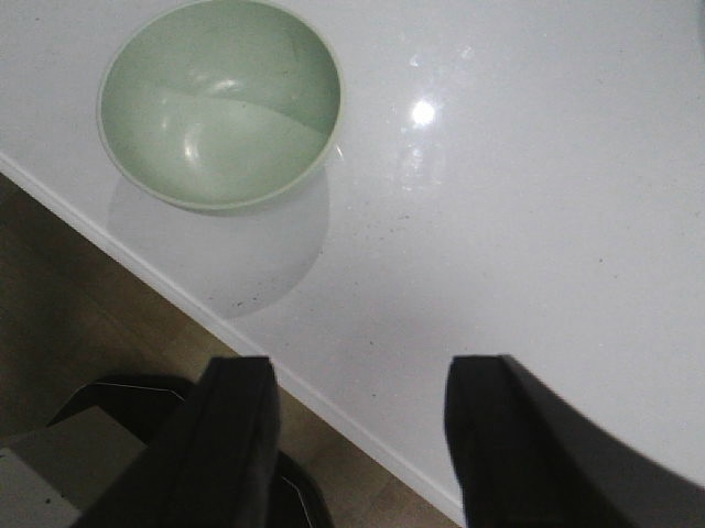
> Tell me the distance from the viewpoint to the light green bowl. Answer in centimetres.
That's 34.8 centimeters.
